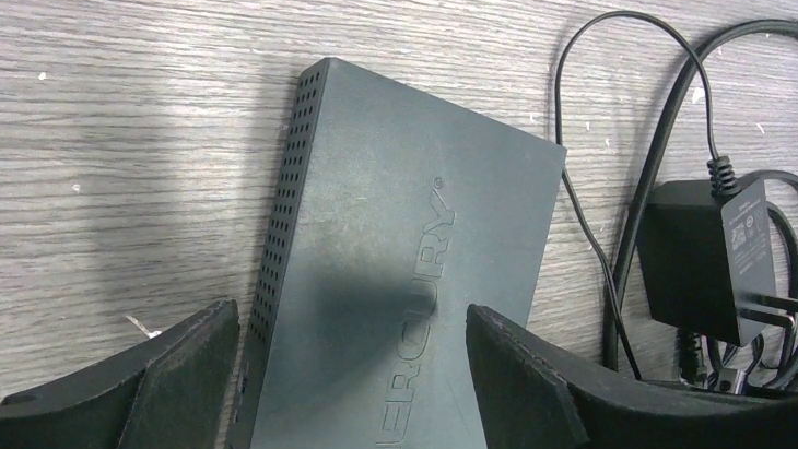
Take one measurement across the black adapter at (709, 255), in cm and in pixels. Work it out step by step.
Physical size ~ 8.0 cm
Endpoints: (683, 180), (741, 345)
Size in pixels = sqrt((741 - 683)**2 + (345 - 180)**2) = 175 px
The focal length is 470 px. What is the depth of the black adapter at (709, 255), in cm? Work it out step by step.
Distance from the camera = focal length * physical size / size in pixels = 470 * 8.0 / 175 = 21.5 cm
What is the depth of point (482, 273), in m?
0.16
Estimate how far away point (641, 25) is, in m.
0.22
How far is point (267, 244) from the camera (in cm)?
15.4
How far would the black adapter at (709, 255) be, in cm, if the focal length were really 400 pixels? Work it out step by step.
Distance from the camera = focal length * physical size / size in pixels = 400 * 8.0 / 175 = 18.3 cm
